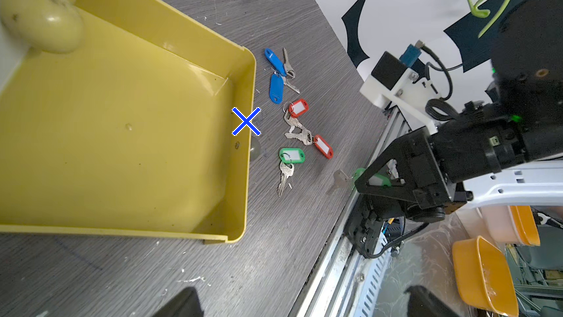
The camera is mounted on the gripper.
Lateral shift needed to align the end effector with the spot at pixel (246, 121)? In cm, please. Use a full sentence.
Taken left-right from the claw, the spot at pixel (246, 121) is located 5.9 centimetres left.
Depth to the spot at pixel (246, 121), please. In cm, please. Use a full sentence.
From the lens, the spot at pixel (246, 121) is about 24.1 centimetres away.
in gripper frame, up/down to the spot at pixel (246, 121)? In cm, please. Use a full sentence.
In the tool frame, the up-or-down offset from the tool line to the spot at pixel (246, 121) is 2.8 centimetres up.
